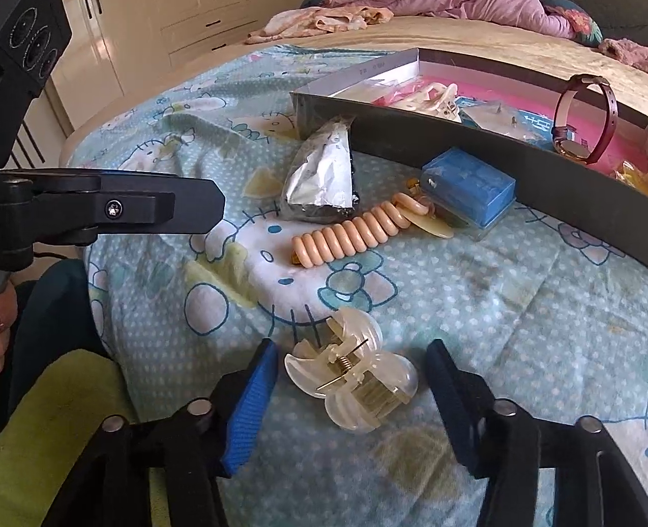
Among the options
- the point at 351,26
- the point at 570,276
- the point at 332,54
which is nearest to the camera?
the point at 570,276

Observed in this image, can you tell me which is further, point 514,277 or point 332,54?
point 332,54

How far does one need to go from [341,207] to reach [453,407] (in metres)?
0.118

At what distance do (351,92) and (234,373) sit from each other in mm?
244

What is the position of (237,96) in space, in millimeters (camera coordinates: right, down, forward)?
(-125, -232, 382)

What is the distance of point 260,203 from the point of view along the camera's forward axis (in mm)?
200

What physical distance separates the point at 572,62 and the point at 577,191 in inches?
27.48

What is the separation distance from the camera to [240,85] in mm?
376

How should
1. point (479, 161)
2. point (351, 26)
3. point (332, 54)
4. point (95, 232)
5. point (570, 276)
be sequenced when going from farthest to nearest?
point (351, 26)
point (332, 54)
point (479, 161)
point (570, 276)
point (95, 232)

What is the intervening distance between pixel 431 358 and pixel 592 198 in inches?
4.72

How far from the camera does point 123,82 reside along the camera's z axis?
57.79 inches

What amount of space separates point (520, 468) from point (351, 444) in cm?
6.4

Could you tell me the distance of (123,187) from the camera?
0.081 m

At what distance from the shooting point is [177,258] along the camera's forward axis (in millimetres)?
180

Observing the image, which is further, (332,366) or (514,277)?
(514,277)

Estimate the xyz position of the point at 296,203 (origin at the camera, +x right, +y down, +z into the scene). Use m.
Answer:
(-0.015, -0.032, 0.165)

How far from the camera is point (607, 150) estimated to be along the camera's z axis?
176mm

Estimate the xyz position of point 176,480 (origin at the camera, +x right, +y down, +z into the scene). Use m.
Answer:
(-0.033, 0.045, 0.049)

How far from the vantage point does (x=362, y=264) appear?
150 millimetres

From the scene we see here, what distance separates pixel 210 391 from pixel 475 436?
0.355 ft

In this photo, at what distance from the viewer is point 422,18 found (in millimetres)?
997

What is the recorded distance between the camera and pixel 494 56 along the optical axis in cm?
41.1

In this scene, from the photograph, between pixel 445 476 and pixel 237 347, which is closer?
pixel 445 476
